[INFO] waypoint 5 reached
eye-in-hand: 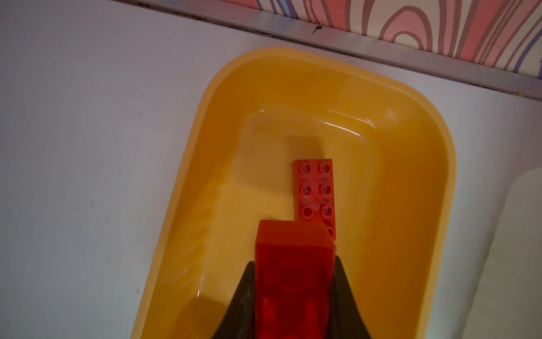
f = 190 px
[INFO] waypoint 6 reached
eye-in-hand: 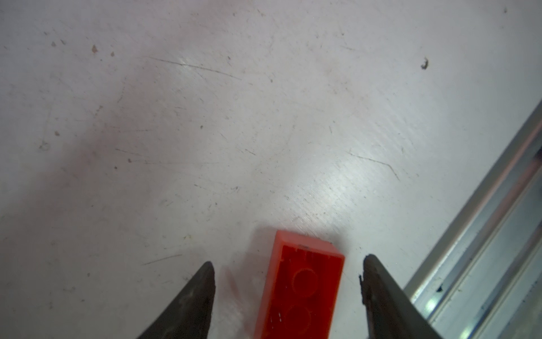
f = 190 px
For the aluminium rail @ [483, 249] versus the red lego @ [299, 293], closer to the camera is the red lego.
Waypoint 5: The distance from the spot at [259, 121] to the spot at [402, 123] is 11.4 centimeters.
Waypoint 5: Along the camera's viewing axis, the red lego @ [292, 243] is 7.5 centimeters out.
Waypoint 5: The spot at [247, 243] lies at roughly 17.4 centimeters from the camera.
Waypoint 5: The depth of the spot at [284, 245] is 7.5 centimeters.
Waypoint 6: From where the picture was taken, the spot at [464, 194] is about 12.1 centimeters away.
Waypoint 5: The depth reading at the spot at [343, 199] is 17.8 centimeters.
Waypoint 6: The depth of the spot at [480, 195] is 12.0 centimeters.
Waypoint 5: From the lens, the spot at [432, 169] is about 12.7 centimeters away.
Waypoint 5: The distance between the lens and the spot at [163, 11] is 20.1 centimeters.
